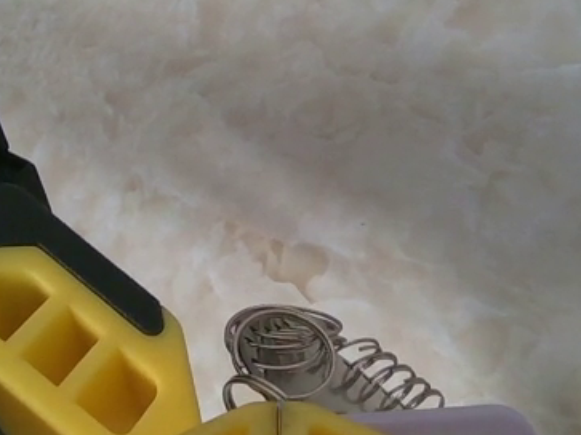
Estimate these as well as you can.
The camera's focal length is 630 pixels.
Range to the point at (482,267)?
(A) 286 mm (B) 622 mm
A
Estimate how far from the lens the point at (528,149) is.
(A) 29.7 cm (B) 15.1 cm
A
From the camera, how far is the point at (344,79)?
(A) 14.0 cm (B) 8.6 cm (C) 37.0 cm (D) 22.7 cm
C
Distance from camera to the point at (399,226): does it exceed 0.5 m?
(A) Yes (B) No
B
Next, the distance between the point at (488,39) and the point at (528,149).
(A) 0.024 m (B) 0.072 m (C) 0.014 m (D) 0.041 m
B
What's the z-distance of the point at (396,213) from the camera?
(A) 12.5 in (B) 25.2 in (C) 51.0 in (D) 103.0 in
A
